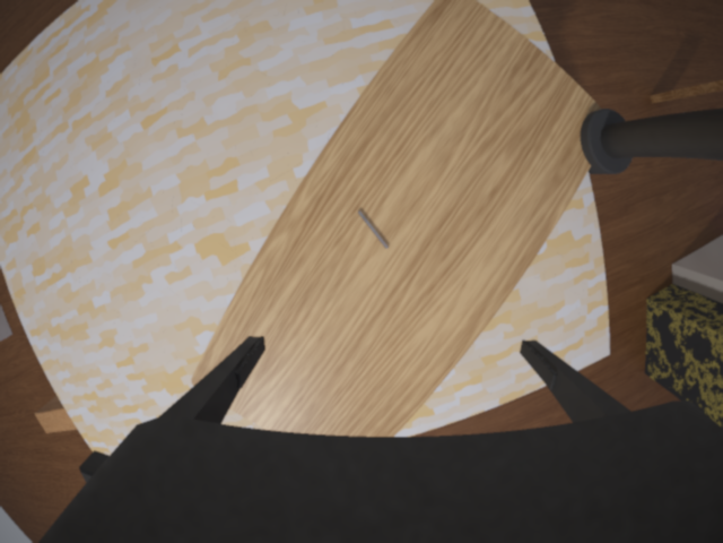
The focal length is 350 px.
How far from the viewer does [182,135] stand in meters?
0.373

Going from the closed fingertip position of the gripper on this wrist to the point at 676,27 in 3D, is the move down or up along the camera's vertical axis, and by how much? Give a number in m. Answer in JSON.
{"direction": "up", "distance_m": 1.183}

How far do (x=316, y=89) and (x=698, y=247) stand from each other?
1.839 metres

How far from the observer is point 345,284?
16.47 inches

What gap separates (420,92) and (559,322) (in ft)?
1.176

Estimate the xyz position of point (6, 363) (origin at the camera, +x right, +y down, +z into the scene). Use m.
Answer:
(-2.024, 0.525, 1.212)

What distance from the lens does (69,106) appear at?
352 mm

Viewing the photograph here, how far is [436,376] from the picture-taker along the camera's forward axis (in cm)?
45.0

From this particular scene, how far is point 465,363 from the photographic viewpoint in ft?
1.470

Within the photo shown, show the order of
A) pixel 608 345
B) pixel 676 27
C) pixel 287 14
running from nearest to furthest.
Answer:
pixel 287 14
pixel 608 345
pixel 676 27

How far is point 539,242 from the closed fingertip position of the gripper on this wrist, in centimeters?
37.3

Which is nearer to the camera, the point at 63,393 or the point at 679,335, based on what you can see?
the point at 63,393

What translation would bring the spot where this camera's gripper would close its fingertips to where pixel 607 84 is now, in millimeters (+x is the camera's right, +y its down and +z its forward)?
(929, -741, 864)

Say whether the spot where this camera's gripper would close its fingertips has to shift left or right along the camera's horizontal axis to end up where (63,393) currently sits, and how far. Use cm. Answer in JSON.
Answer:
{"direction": "left", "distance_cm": 56.5}

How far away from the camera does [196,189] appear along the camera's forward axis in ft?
1.278

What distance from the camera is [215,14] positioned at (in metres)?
0.337

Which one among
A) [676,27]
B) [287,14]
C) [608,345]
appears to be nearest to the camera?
[287,14]

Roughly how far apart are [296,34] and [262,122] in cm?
11.9

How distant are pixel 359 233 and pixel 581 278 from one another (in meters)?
0.314

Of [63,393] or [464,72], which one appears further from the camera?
[63,393]

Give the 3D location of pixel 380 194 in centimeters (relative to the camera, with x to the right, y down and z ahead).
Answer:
(2.1, -8.9, 39.5)

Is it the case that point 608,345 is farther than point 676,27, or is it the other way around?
point 676,27

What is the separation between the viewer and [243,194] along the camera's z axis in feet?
1.288

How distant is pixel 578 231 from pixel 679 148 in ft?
0.640

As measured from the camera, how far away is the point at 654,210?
109.1 centimetres

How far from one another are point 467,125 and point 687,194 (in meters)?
1.527

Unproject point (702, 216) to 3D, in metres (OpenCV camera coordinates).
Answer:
(1.623, -0.261, 1.096)
